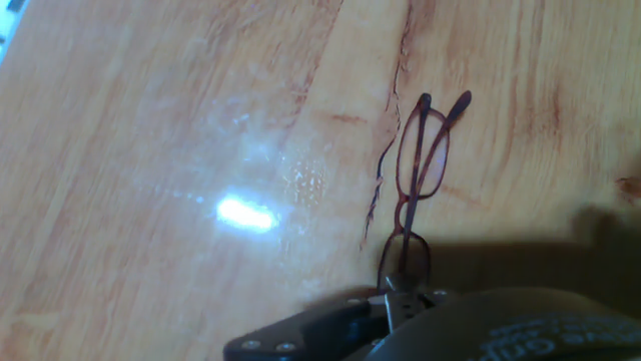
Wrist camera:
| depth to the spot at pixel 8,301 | 239 mm |
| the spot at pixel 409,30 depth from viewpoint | 263 mm |
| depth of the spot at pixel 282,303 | 243 mm |
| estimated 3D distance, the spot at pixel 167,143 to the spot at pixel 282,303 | 108 mm |
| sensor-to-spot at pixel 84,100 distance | 253 mm |
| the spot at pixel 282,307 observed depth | 243 mm |
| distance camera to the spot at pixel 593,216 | 253 mm |
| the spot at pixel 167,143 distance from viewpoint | 251 mm |
